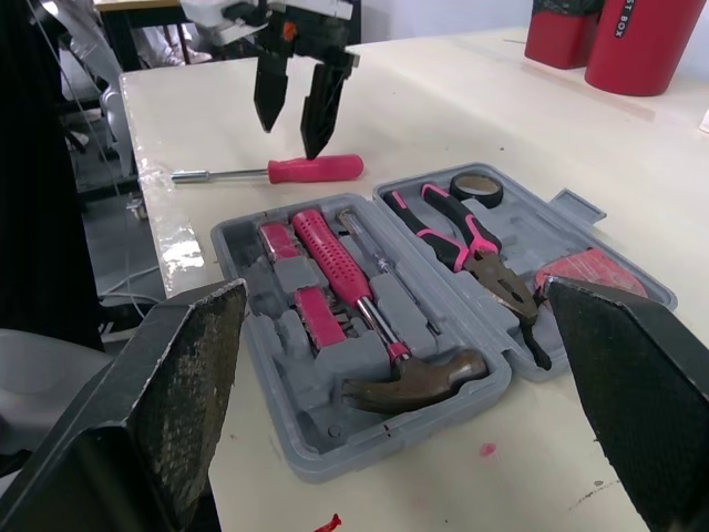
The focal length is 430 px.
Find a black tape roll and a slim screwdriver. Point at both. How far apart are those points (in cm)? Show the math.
Black tape roll: at (469, 185), depth ~ 35.7 cm
Slim screwdriver: at (334, 166), depth ~ 39.3 cm
Gap across the image ~ 11.6 cm
Depth gap = 39.3 - 35.7 = 3.6 cm
Straight-line distance = sqrt(gap across the image**2 + depth gap**2) = sqrt(11.6**2 + 3.6**2) = 12.1 cm
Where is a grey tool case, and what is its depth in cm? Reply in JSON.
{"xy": [328, 438], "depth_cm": 20.4}
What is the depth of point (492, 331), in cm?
23.8
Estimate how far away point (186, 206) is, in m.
0.38
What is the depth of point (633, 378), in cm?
7.0
